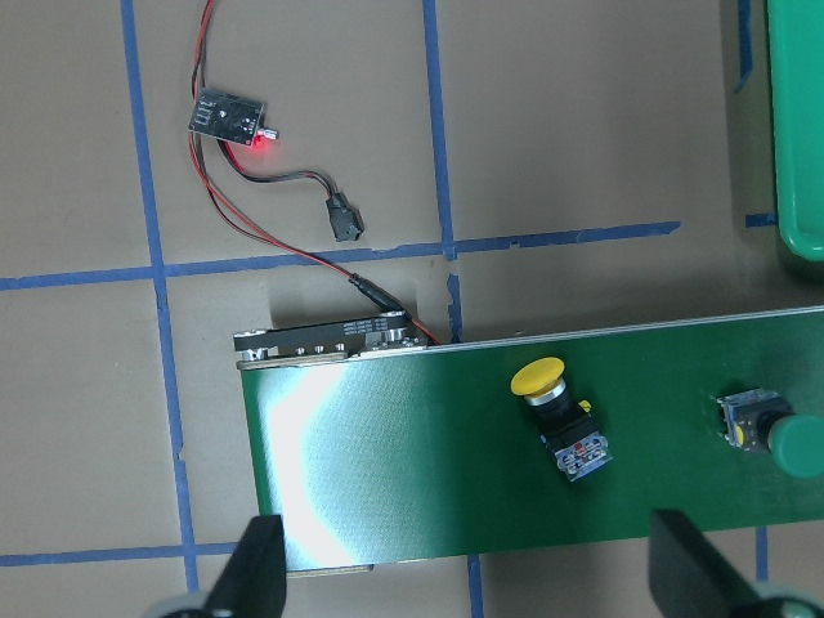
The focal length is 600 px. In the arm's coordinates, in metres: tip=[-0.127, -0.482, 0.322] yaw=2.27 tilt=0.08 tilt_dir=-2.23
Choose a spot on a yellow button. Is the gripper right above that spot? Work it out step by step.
Yellow button: pixel (538, 374)
Going straight down, the gripper lands at: (442, 378)
Error right in the picture ≈ 0.067 m
Error up in the picture ≈ 0.001 m
Picture right, in the arm's axes = (cos(yaw), sin(yaw)) = (cos(2.27), sin(2.27)) = (-0.644, 0.765)
Picture up, in the arm's axes = (-sin(yaw), cos(yaw)) = (-0.765, -0.644)
Move = error right × picture right + error up × picture up = 0.067 × (-0.644, 0.765) + 0.001 × (-0.765, -0.644) = (-0.044, 0.051) m
New position = tip + move = (-0.127, -0.482) + (-0.044, 0.051) = (-0.171, -0.431) m
Distance to move = √((-0.044)² + 0.051²) = 0.067 m
Lined up (within 0.02 m)? 0.067 ≥ 0.02, so no
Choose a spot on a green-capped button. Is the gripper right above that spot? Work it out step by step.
Green-capped button: pixel (796, 437)
Going straight down, the gripper lands at: (442, 378)
Error right in the picture ≈ 0.218 m
Error up in the picture ≈ -0.036 m
Picture right, in the arm's axes = (cos(yaw), sin(yaw)) = (cos(2.27), sin(2.27)) = (-0.644, 0.765)
Picture up, in the arm's axes = (-sin(yaw), cos(yaw)) = (-0.765, -0.644)
Move = error right × picture right + error up × picture up = 0.218 × (-0.644, 0.765) + (-0.036) × (-0.765, -0.644) = (-0.113, 0.190) m
New position = tip + move = (-0.127, -0.482) + (-0.113, 0.190) = (-0.240, -0.292) m
Distance to move = √((-0.113)² + 0.190²) = 0.221 m
Lined up (within 0.02 m)? 0.221 ≥ 0.02, so no
